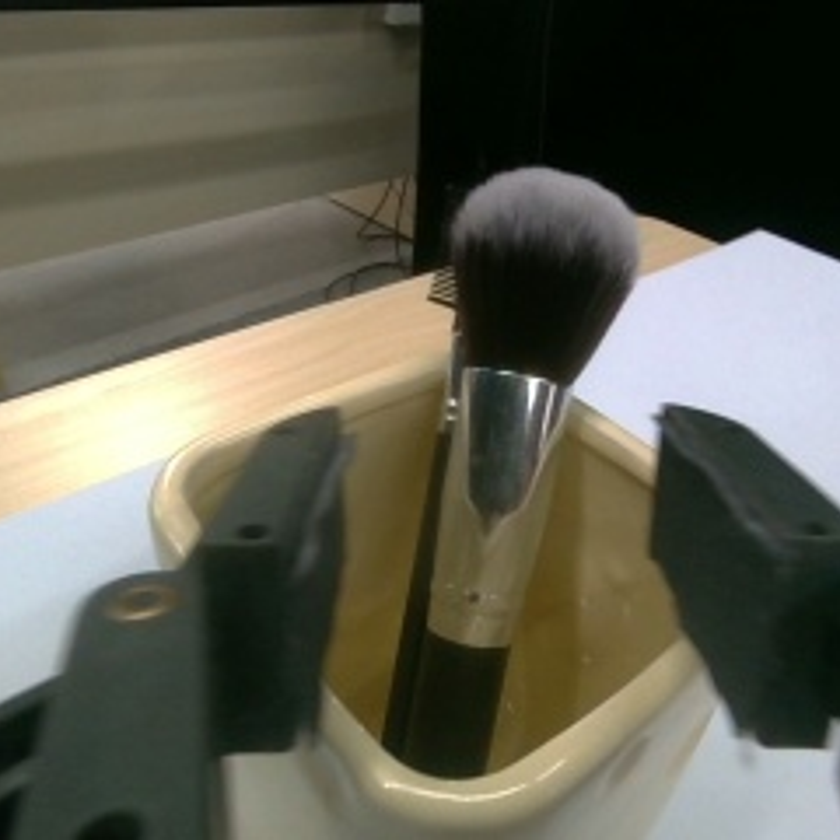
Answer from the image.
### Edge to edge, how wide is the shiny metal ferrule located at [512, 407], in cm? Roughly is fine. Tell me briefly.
In reality, the shiny metal ferrule located at [512, 407] is 2 centimetres wide.

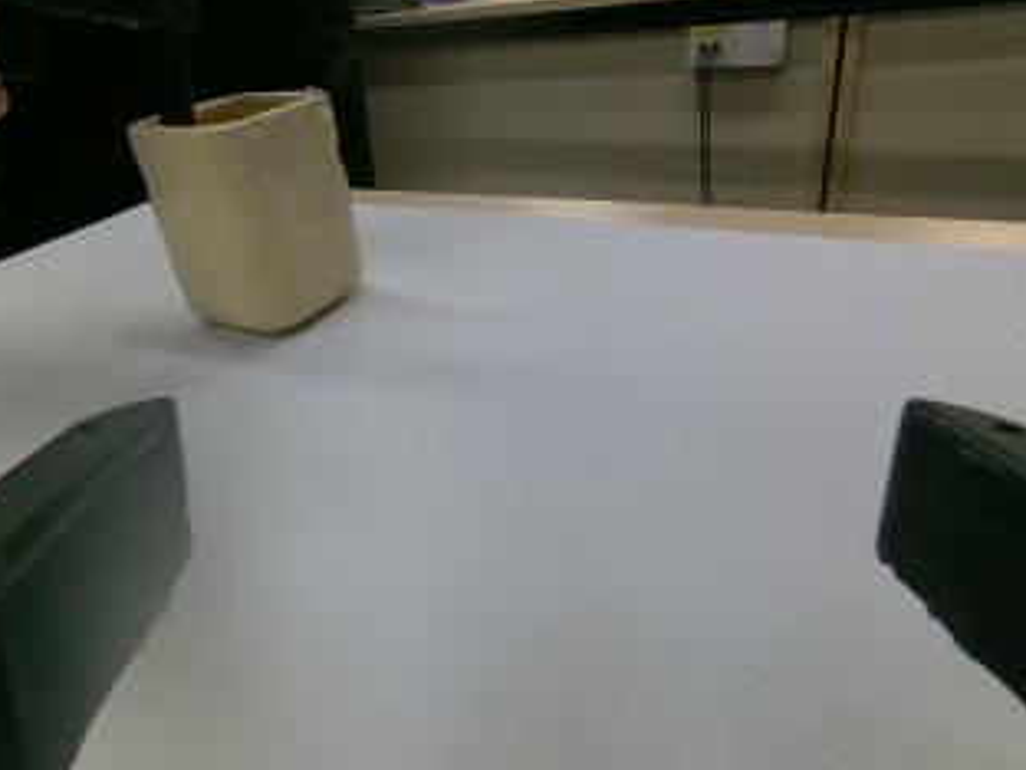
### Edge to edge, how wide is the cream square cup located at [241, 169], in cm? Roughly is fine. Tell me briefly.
In reality, the cream square cup located at [241, 169] is 10 centimetres wide.

